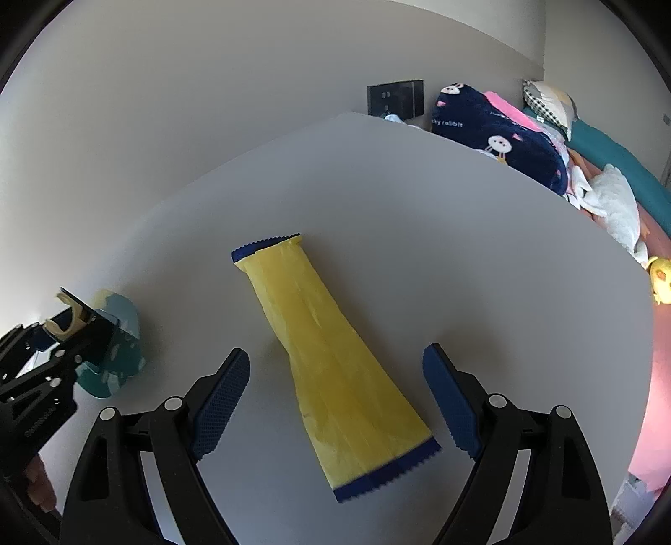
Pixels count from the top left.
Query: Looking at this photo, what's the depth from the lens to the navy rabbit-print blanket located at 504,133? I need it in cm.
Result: About 32.5cm
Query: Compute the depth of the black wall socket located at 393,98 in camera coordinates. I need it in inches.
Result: About 14.8in
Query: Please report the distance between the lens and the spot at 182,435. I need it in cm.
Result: About 5.8cm
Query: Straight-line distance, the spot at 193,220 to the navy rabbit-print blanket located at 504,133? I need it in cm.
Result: About 48.8cm
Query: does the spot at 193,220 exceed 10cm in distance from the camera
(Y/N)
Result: Y
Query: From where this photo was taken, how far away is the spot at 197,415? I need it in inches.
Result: About 2.6in
